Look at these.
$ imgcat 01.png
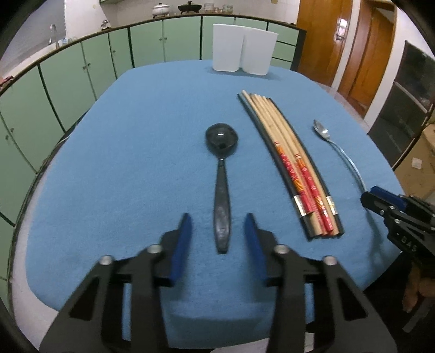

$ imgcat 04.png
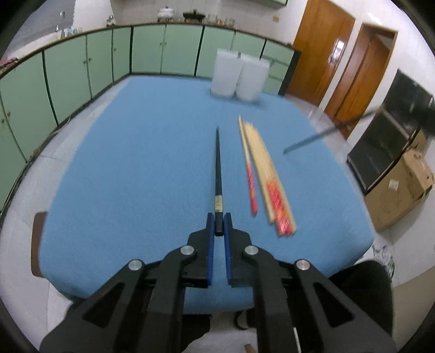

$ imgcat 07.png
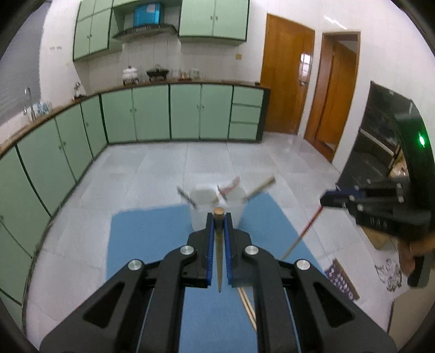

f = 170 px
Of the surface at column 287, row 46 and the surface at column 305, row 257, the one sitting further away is the surface at column 287, row 46.
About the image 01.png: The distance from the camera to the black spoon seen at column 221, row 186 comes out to 14 cm.
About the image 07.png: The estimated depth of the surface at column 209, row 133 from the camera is 208 cm.
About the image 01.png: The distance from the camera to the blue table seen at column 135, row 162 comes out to 16 cm.
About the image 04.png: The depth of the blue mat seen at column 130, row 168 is 21 cm.
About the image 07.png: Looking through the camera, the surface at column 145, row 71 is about 189 cm away.
